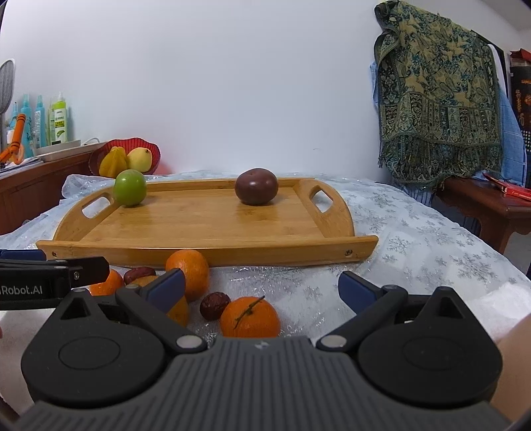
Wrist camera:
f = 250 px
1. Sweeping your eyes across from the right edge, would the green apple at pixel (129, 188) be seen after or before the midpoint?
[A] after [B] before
[A] after
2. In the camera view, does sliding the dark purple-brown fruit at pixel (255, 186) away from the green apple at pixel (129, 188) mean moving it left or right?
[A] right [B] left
[A] right
